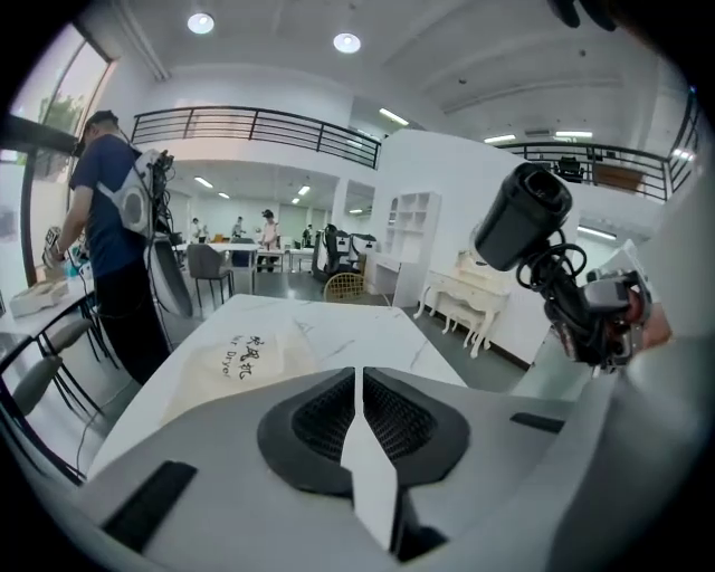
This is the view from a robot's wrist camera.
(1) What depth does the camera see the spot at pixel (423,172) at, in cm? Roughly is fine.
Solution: 275 cm
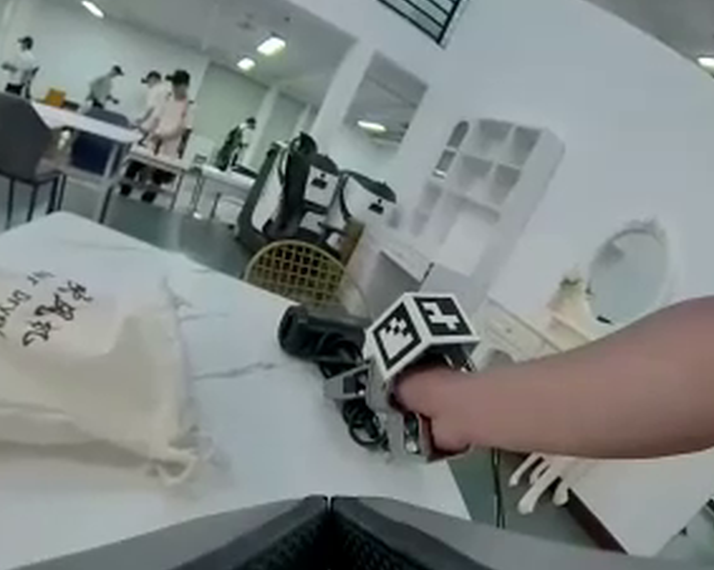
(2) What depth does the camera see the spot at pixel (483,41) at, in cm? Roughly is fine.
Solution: 365 cm
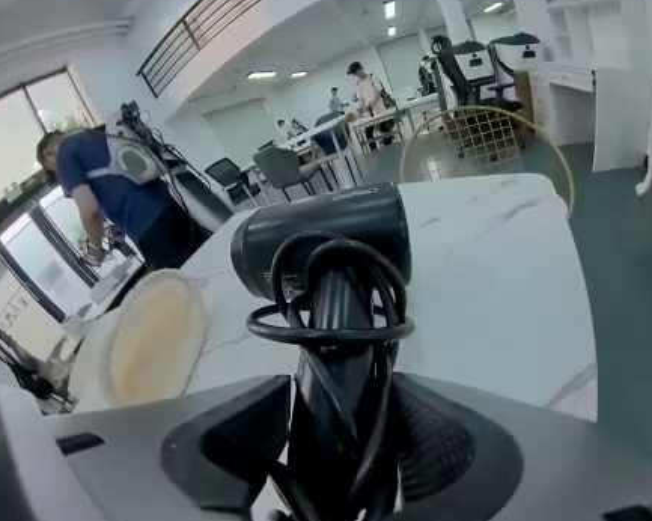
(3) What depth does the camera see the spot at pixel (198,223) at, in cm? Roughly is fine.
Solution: 103 cm
